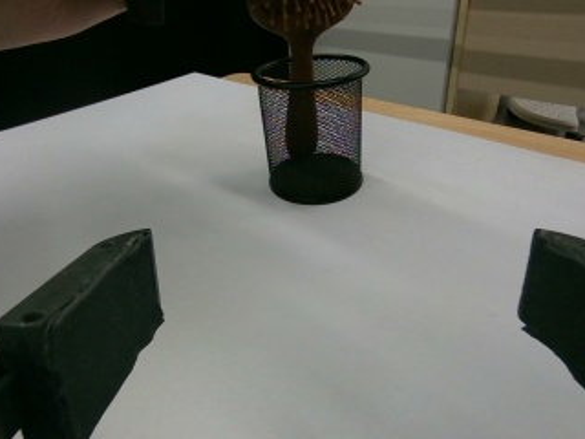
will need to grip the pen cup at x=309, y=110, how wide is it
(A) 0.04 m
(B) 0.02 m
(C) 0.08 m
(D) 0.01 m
(C)
